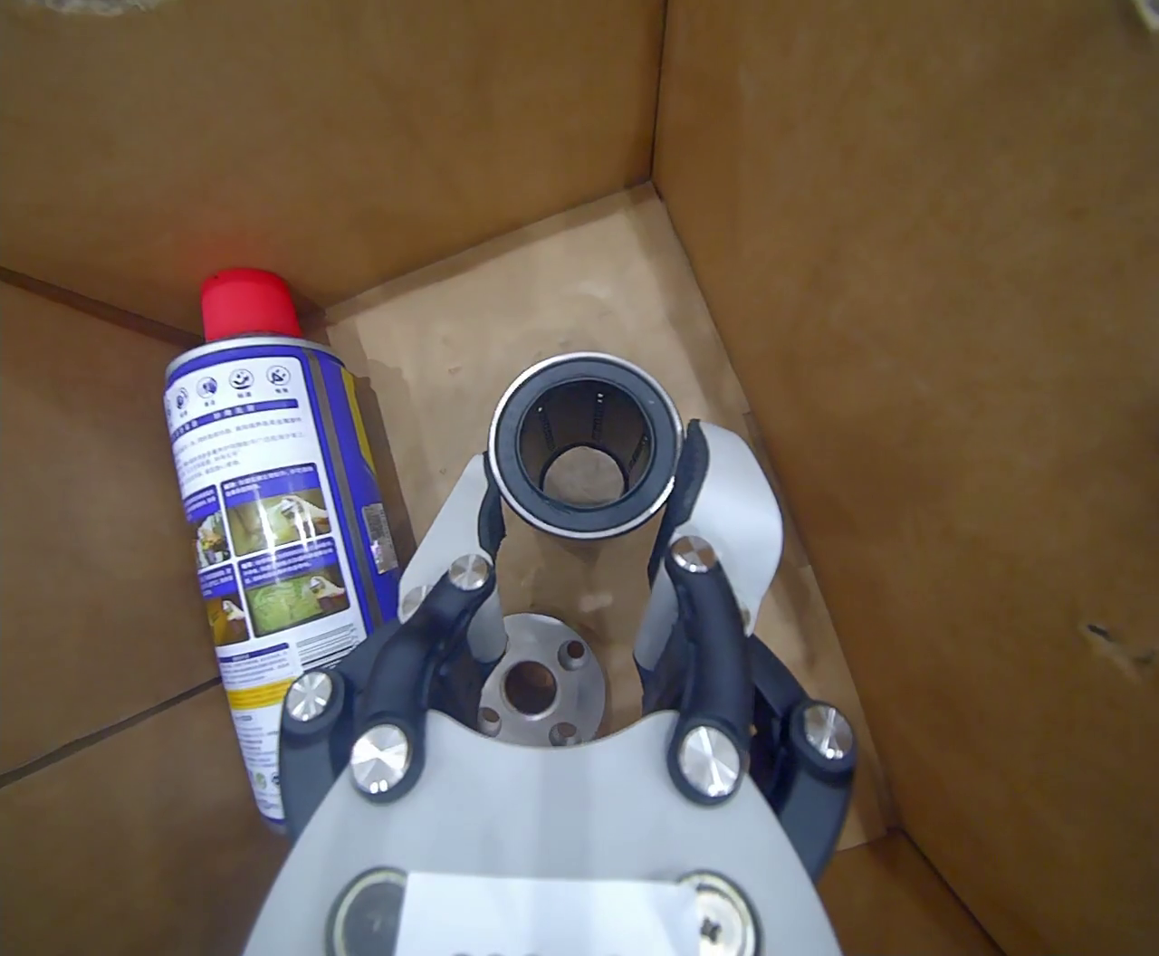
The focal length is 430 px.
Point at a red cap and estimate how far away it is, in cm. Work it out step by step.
Location: (239, 300)
Edges: (201, 305), (291, 301)
Size in pixels = √((291 − 201)² + (305 − 301)²) = 90 px
Physical size ≈ 3.1 cm
Depth = focal length × physical size ÷ size in pixels = 430 × 3.1 ÷ 90 = 14.8 cm
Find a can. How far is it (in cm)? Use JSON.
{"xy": [272, 449], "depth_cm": 13.2}
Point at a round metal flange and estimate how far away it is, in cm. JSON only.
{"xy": [545, 695], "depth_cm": 16.2}
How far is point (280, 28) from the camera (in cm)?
8.9
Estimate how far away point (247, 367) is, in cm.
13.3
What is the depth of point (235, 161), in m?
0.116
